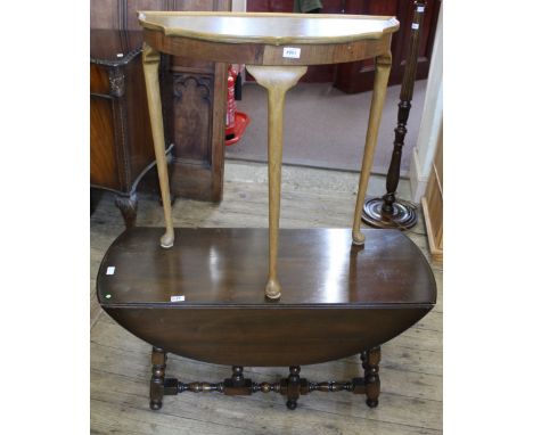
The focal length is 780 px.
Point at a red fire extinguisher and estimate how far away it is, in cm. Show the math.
Position in the image: (231, 112)
Edge pixels: (231, 65), (236, 142)
Size in the image = √((236 - 231)² + (142 - 65)²) = 77 px
Physical size ≈ 43.6 cm
Distance = focal length × physical size / size in the image = 780 × 43.6 / 77 = 441.7 cm
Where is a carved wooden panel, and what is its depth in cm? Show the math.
Position in the image: (193, 115)
Edge pixels: (190, 74), (193, 158)
Size in the image = √((193 - 190)² + (158 - 74)²) = 84 px
Physical size ≈ 39.0 cm
Distance = focal length × physical size / size in the image = 780 × 39.0 / 84 = 362.1 cm
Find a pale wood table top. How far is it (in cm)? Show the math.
Position in the image: (269, 27)
Edge pixels: (141, 23), (396, 27)
Size in the image = √((396 - 141)² + (27 - 23)²) = 255 px
Physical size ≈ 77.1 cm
Distance = focal length × physical size / size in the image = 780 × 77.1 / 255 = 235.8 cm
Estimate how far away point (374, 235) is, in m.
2.806
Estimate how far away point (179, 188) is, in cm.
380.3
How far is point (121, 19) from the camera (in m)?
3.266
